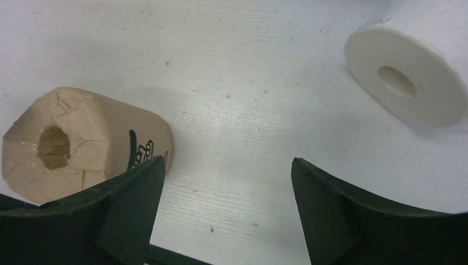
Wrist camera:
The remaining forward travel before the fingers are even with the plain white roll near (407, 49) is 6.9 centimeters.
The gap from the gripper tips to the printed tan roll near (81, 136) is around 12.2 centimeters.
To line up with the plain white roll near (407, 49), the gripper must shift right.
